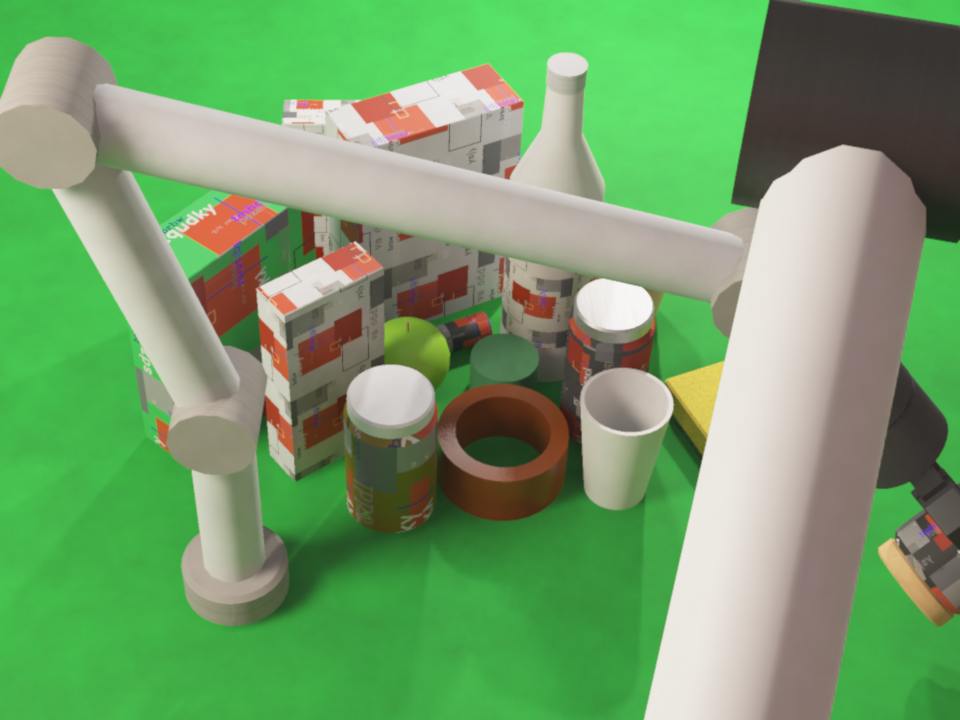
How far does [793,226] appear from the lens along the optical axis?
1.878 feet

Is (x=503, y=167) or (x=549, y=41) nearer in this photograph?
(x=503, y=167)

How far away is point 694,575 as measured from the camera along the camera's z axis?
1.803 ft

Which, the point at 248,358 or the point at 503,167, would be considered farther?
the point at 503,167

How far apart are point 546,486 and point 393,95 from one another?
0.340m

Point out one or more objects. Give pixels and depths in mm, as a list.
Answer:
- battery (465, 331): 1437 mm
- jar (925, 567): 1175 mm

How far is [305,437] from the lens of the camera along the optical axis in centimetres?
131.3

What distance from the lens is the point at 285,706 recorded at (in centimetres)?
119.3

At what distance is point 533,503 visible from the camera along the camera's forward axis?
1.315m

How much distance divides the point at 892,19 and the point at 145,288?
0.561 metres

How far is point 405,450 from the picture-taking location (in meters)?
1.235

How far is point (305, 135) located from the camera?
3.208 ft

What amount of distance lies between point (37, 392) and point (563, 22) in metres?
0.735

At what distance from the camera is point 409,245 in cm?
140.0

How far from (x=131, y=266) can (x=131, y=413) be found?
40.1cm

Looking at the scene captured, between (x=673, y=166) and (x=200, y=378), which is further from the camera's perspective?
(x=673, y=166)

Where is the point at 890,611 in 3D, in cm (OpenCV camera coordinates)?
(31.3, 19.1, 127.1)

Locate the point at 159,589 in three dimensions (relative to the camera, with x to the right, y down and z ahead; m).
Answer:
(-0.242, 0.173, 1.261)
